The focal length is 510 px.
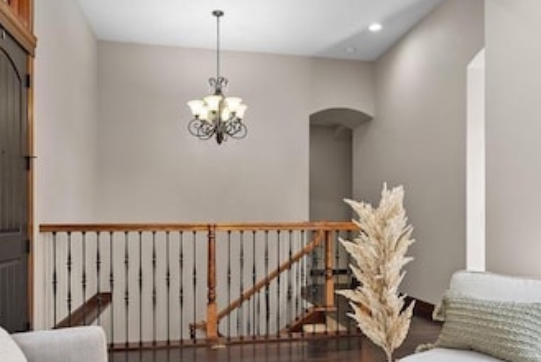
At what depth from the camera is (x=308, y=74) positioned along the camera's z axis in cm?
702

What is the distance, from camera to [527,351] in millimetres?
2211

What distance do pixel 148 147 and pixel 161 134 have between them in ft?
0.78

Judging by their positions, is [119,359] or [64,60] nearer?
[119,359]

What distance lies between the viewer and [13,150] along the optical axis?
141 inches

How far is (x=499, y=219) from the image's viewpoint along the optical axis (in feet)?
11.0

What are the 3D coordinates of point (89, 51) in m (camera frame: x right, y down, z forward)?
(-2.05, -1.44, 5.96)

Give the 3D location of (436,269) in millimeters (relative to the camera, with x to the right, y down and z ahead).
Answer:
(1751, 935, 5238)

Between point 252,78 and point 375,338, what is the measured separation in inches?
232

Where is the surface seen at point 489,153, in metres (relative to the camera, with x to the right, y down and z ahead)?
(1.50, -0.18, 3.48)

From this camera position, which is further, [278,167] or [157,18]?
[278,167]

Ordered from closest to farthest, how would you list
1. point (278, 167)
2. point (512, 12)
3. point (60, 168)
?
1. point (512, 12)
2. point (60, 168)
3. point (278, 167)

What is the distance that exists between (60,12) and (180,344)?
3.09m

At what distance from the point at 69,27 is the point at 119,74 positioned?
4.95 ft

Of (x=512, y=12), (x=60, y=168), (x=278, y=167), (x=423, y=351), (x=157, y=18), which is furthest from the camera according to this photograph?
(x=278, y=167)

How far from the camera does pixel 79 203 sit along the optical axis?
5.42 m

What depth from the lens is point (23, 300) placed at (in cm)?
367

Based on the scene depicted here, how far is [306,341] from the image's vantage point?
4.39 meters

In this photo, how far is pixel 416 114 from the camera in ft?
19.2

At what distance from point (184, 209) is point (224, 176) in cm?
67

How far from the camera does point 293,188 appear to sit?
686cm

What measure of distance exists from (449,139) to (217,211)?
9.95 ft
